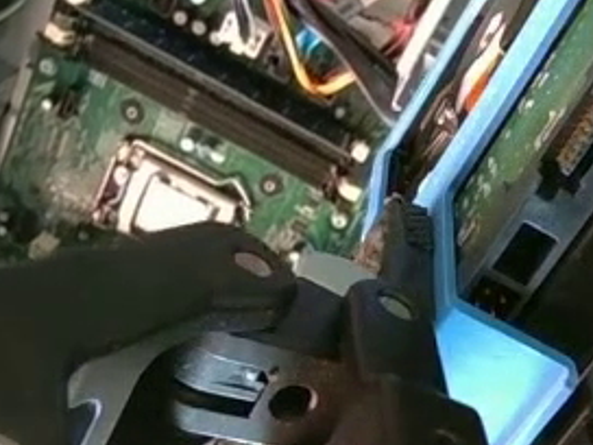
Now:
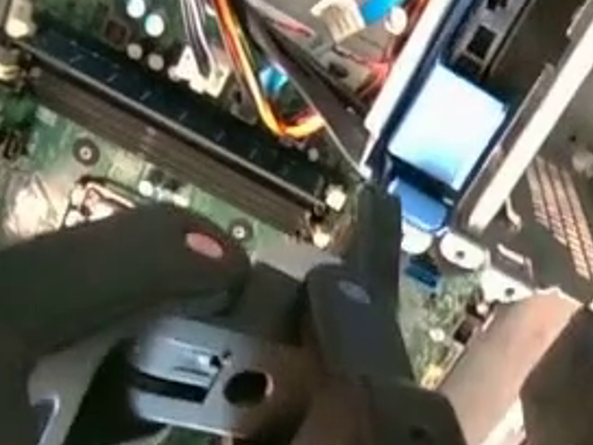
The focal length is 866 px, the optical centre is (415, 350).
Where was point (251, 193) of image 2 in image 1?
[283, 149]
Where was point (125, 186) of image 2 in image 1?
[167, 143]
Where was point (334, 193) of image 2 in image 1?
[359, 146]
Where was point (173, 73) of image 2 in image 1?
[215, 37]
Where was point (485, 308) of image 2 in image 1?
hidden
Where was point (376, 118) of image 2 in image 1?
[406, 63]
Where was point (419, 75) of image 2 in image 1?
[444, 24]
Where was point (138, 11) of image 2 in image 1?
out of view
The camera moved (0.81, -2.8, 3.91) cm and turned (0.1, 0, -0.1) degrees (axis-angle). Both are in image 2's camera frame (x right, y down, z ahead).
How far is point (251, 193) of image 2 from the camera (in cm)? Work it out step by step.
In image 1: (283, 149)
Lens distortion: small
Without the rotation = (283, 149) rotated by (-0.1, 0, 0.1) degrees = (283, 150)
Disparity in y = 150 - 193 = -43 px
Pixels from centre = 150 - 350 = -200 px
Depth = (focal length × move down - pixels from centre × move ahead) / disparity = (866 × (-2.8) - (-200) × 3.91) / (-43) = (-2424.8 - (-782)) / (-43) = -1642.8 / (-43) = 38.2 cm
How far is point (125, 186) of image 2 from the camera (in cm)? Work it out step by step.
In image 1: (167, 143)
Lens distortion: small
Without the rotation = (167, 143) rotated by (-0.1, 0, 0.1) degrees = (167, 144)
Disparity in x = 167 - 125 = 42 px
Pixels from centre = 167 - 415 = -248 px
Depth = (focal length × move right - pixels from centre × move ahead) / disparity = (866 × 0.81 - (-248) × 3.91) / 42 = (701.46 - (-969.68)) / 42 = 1671.14 / 42 = 39.8 cm
